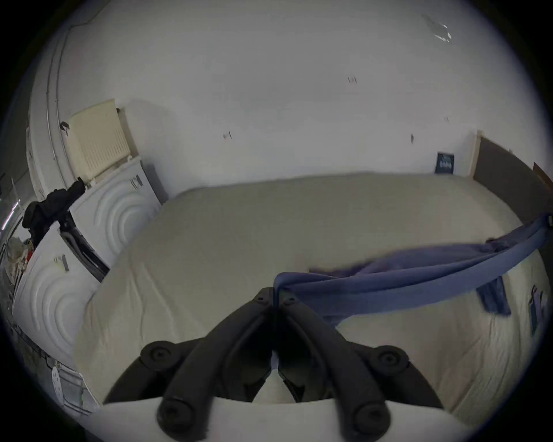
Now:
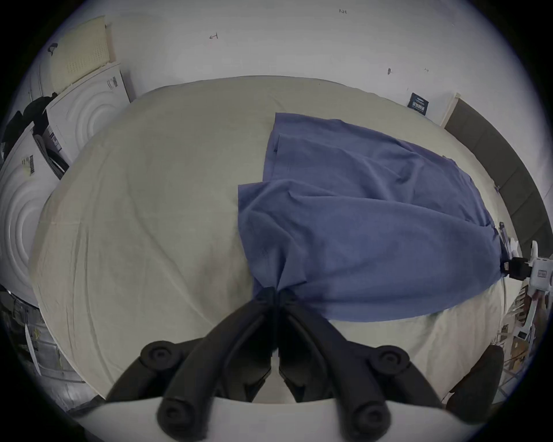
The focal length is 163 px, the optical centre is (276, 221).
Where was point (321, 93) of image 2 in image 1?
[348, 220]
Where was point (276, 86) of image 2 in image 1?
[299, 214]
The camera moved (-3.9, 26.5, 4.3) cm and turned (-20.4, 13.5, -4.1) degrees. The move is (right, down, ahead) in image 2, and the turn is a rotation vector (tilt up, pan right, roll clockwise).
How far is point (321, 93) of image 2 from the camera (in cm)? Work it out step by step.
Match in image 1: (348, 220)
Lens distortion: too large to triangulate
Estimated depth ≈ 41.5 cm
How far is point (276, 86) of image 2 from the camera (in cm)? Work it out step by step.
Match in image 1: (299, 214)
Lens distortion: too large to triangulate
Estimated depth ≈ 43.6 cm
